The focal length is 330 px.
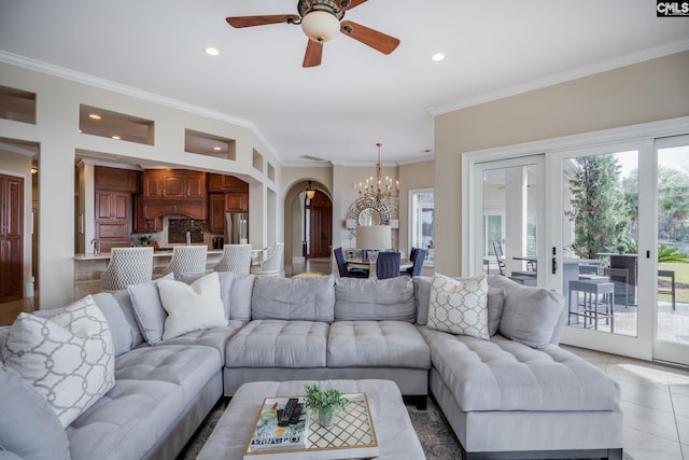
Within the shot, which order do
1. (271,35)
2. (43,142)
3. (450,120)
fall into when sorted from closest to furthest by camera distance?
(271,35)
(43,142)
(450,120)

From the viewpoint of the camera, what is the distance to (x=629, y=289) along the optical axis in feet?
10.9

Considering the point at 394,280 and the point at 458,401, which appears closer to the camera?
the point at 458,401

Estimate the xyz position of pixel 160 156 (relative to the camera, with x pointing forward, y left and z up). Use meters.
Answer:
(4.35, 2.43, 0.97)

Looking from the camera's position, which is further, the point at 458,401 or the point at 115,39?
the point at 115,39

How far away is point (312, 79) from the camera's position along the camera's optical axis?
12.3 feet

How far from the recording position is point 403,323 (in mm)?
2803

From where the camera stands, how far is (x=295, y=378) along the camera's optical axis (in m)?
2.32

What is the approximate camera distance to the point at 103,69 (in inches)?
140

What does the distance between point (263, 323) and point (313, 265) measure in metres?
8.01

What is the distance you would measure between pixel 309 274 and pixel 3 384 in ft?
25.0

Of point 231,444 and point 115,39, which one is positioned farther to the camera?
point 115,39

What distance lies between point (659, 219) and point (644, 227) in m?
0.14

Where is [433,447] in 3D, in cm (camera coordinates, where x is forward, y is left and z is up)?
(191, -52, -126)

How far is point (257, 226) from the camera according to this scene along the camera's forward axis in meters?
6.14

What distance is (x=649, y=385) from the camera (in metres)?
2.70

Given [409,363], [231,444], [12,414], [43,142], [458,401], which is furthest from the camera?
[43,142]

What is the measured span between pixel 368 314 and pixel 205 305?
137 centimetres

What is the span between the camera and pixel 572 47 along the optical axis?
3068mm

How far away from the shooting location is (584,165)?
3594 mm

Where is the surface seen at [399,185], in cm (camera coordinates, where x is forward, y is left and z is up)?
(818, -138, 110)

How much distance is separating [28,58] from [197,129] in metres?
1.80

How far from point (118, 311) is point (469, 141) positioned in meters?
4.14
